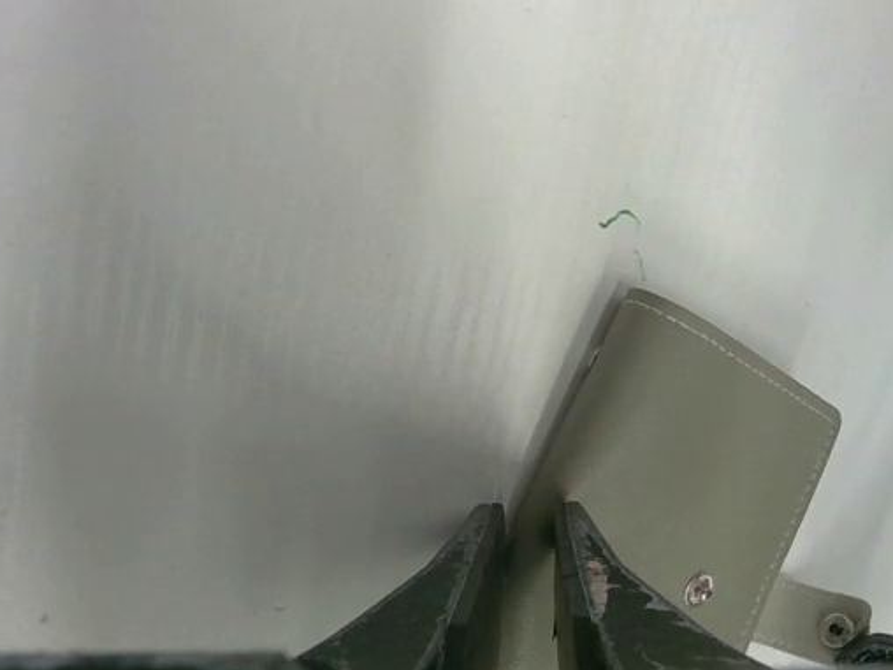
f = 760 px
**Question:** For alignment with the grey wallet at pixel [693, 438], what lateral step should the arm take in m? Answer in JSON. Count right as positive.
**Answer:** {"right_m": 0.037}

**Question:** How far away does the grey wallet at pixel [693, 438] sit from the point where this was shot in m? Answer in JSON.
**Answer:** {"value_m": 0.164}

